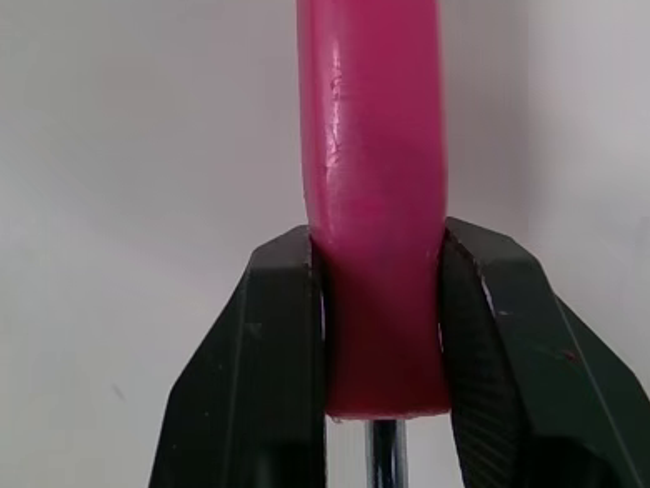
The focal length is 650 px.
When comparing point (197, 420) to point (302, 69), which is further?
point (302, 69)

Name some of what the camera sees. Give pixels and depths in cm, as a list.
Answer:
- pink-handled screwdriver (369, 90): 8.5 cm

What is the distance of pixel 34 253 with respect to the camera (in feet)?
0.396

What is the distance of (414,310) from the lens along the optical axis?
8.4 centimetres

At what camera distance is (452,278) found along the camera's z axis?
0.084 metres

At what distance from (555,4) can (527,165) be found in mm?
30

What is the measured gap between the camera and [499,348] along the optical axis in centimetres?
6.7

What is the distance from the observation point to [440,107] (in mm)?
87

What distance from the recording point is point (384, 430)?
88 millimetres

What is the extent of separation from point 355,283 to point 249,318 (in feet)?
0.060

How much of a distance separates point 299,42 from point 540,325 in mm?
51

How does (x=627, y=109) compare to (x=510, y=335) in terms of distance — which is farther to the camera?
(x=627, y=109)

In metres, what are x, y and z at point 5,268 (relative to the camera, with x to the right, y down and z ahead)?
(-0.060, 0.005, 0.121)

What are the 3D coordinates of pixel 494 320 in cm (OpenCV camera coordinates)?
(1.8, 0.8, 6.9)

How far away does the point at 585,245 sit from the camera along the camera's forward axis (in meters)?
0.110

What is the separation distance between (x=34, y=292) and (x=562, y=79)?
10.3cm

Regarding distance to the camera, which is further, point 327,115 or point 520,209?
point 520,209

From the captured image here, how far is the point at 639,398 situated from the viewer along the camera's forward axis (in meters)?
0.065
